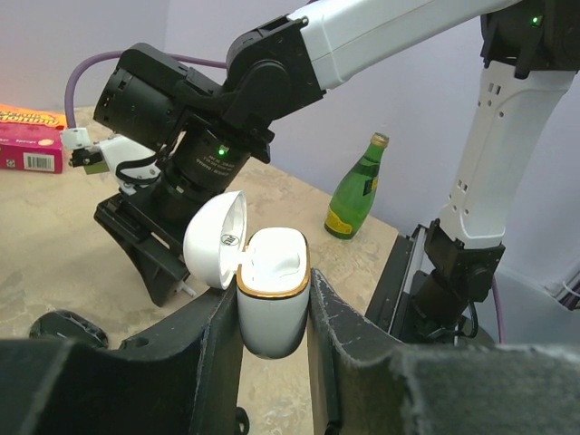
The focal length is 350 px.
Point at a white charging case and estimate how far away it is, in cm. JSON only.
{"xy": [270, 266], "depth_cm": 10.5}
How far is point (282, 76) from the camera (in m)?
0.249
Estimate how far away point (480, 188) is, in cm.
36.8
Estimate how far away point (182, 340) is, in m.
0.076
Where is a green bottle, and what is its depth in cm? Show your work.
Location: (353, 198)
Edge pixels: (335, 236), (384, 136)
Size in pixels = sqrt((384 - 335)**2 + (236 - 136)**2) = 111 px
Actual size ~ 18.6 cm
Depth = focal length * actual size / size in pixels = 350 * 18.6 / 111 = 58.6 cm
